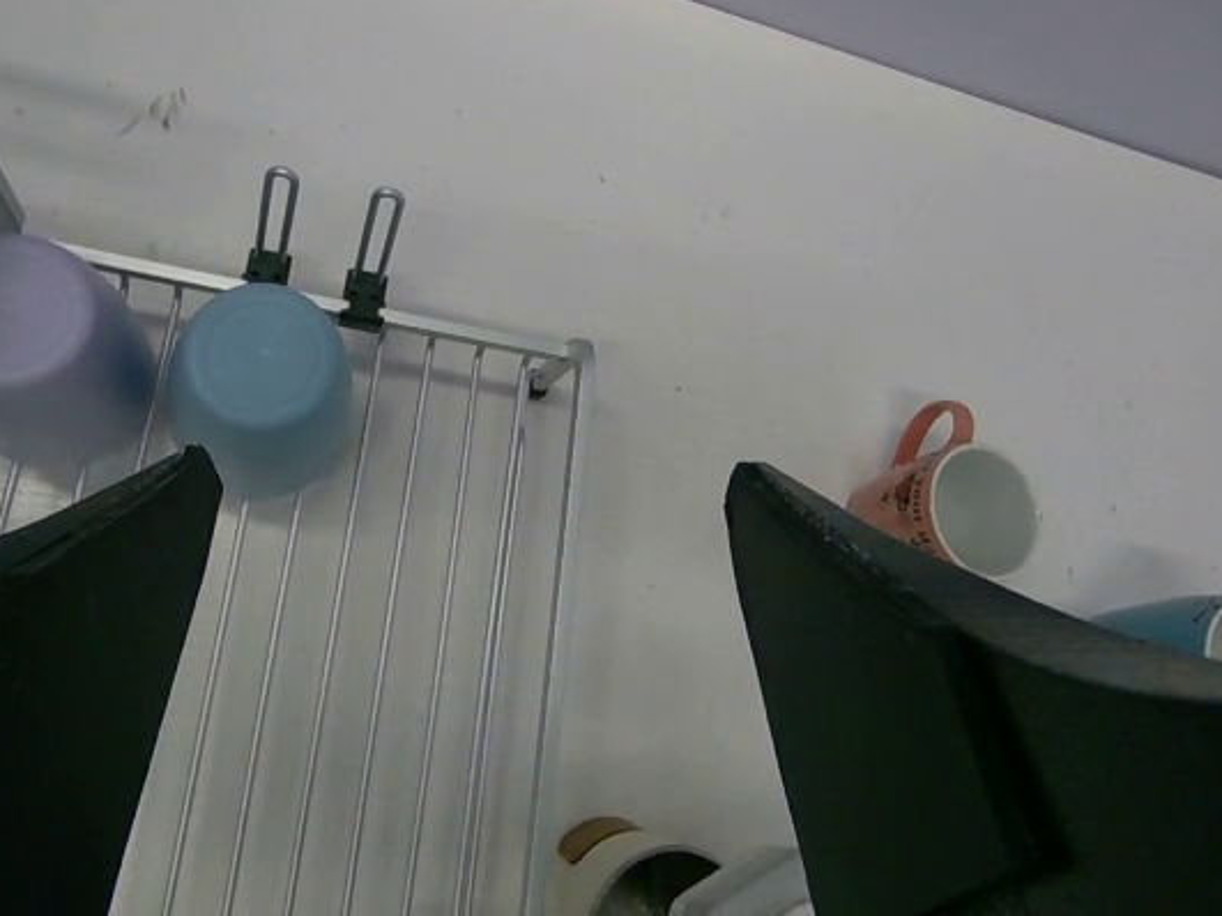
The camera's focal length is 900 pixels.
Which direction, left or right, in the image should the lavender cup at (31, 341) be carried to place it onto the blue cup at (261, 387)? Answer: right
From the camera's perspective, is 'to the right of the blue cup at (261, 387)' a wrong description of where the lavender cup at (31, 341) is? Answer: yes
